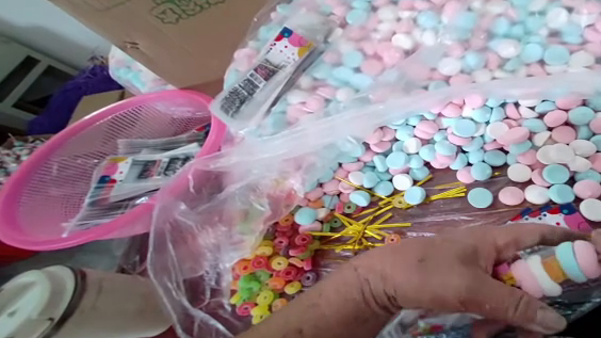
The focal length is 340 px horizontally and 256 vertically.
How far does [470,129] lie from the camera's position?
1.123 ft

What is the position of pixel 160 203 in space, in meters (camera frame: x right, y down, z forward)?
(-0.120, 0.037, 0.409)

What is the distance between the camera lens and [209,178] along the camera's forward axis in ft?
1.444

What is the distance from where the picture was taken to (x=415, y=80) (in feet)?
1.149

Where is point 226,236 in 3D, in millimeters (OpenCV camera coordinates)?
(-65, 87, 426)

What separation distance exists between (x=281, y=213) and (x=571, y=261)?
0.310 m

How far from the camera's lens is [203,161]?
414mm

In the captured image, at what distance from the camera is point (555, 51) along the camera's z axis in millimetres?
267

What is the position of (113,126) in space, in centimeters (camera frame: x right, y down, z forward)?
(-68.2, -24.7, 168.6)

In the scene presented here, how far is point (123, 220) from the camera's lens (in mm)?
479

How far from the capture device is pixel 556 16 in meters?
0.259

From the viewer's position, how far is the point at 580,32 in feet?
0.822

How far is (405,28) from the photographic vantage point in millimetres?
345

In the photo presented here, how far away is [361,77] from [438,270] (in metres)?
0.284

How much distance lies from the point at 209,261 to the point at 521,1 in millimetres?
490
